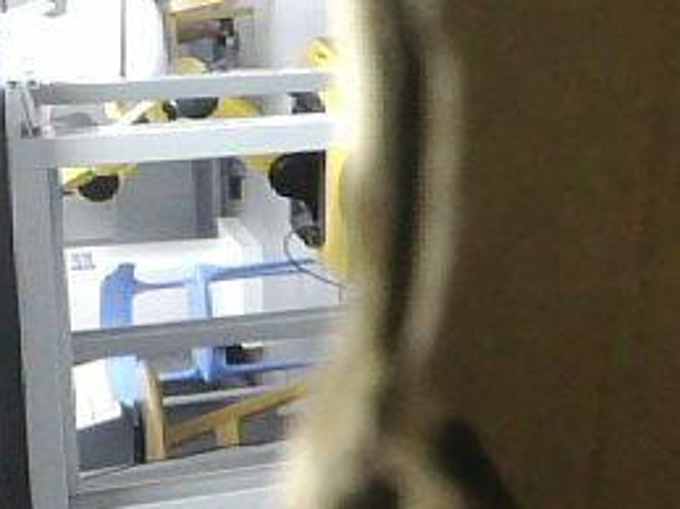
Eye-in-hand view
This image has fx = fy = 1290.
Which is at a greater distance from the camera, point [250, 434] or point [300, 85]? Point [250, 434].
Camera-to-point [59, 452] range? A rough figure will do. 175 cm.
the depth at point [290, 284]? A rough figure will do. 367 cm.
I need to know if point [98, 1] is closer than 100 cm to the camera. No.
